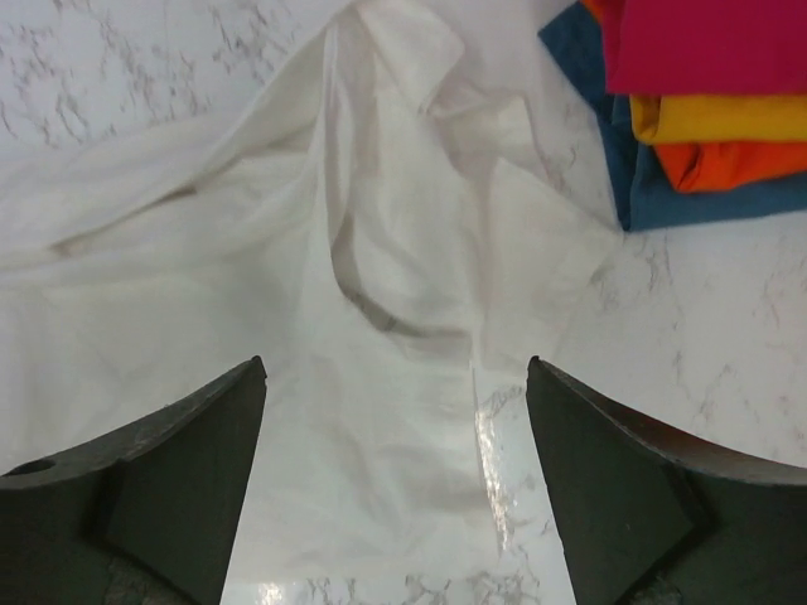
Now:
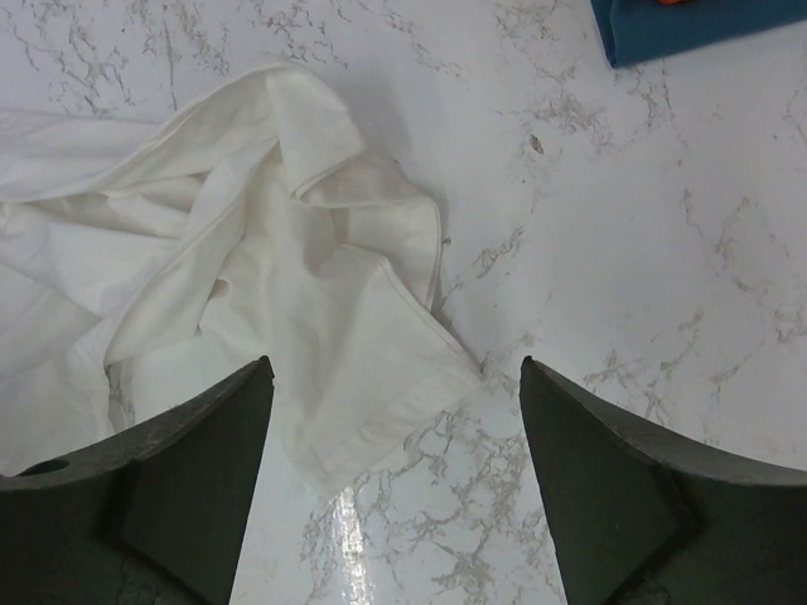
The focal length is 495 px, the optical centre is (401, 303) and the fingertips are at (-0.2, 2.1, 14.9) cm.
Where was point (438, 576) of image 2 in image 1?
out of view
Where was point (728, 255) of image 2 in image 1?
[709, 416]
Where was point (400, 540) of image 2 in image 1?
out of view
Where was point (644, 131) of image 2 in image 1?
[646, 293]
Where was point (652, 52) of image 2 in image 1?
[660, 225]
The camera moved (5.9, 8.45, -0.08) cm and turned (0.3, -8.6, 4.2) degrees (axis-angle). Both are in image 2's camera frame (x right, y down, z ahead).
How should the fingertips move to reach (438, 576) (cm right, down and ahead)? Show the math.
Match in image 1: out of view, so can't triangulate
Estimated depth ≈ 28.6 cm
Right of the camera ≈ 2.2 cm
Down from the camera ≈ 16.0 cm
From the fingertips = (right, down, depth) - fingertips = (2.2, 16.0, 28.6) - (-0.2, 2.1, 14.9) = (2.4, 13.9, 13.7) cm
Is that point where the fingertips would close? no
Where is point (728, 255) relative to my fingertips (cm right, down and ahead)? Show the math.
Match in image 1: (709, 416)
Lens distortion: small
With the camera's turn undone = (709, 416) rotated by (-0.3, 8.6, -4.2) degrees = (833, 404)
Parallax in y = 404 - 255 = 149 px
Pixels from centre = 404 - 303 = 101 px
Depth = (focal length × move down - pixels from centre × move ahead) / parallax = (495 × 8.45 - 101 × (-0.08)) / 149 = (4182.75 - (-8.08)) / 149 = 4190.83 / 149 = 28.1 cm
Right of the camera ≈ 18.8 cm
Down from the camera ≈ -2.8 cm
From the fingertips = (right, down, depth) - fingertips = (18.8, -2.8, 28.1) - (-0.2, 2.1, 14.9) = (19.0, -4.9, 13.2) cm
Is that point where the fingertips would close? no
